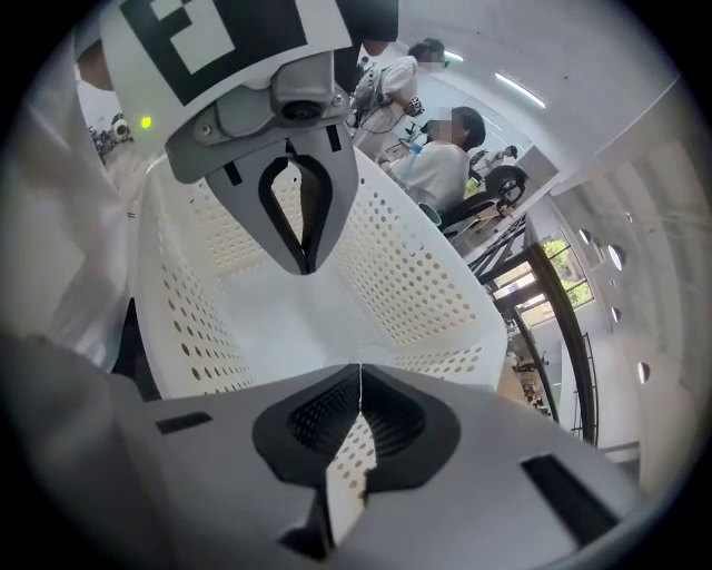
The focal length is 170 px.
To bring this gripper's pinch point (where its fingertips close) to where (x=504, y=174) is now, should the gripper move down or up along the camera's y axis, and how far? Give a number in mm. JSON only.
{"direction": "up", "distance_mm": 486}

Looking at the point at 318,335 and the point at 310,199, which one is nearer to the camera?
the point at 310,199

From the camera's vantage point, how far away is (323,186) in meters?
0.12

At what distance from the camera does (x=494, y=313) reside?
16.7 centimetres

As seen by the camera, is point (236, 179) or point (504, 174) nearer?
point (236, 179)

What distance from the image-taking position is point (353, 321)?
0.35 m

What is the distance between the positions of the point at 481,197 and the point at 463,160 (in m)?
0.23

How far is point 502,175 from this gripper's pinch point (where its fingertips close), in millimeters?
845

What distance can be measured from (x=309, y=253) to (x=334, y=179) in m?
0.06

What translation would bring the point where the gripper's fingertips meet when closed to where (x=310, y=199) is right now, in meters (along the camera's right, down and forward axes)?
(-0.036, -0.122, 0.025)

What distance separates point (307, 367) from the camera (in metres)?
0.28

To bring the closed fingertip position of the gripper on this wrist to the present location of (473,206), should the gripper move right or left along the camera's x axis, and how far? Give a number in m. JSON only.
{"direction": "right", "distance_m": 0.484}

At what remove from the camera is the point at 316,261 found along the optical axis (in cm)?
14.6

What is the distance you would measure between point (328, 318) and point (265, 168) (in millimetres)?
288

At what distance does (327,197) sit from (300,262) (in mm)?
58

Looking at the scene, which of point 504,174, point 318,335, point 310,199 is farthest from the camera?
point 504,174

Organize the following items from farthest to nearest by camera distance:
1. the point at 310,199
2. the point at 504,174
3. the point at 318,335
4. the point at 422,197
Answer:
1. the point at 422,197
2. the point at 504,174
3. the point at 318,335
4. the point at 310,199

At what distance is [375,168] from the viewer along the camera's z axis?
7.77 inches

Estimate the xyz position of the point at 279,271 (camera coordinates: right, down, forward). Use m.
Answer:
(-0.169, -0.021, 0.328)

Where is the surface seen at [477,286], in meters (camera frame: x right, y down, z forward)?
(0.133, 0.006, 0.170)

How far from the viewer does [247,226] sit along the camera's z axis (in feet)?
0.32

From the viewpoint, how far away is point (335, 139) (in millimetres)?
93

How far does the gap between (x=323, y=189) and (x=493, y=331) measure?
0.782ft

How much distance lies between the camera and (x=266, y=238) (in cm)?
11.0

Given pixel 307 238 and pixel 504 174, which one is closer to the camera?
pixel 307 238

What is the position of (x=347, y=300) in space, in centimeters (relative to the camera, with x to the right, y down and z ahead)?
(-3.0, 4.1, 36.2)

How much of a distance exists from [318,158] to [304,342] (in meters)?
0.29
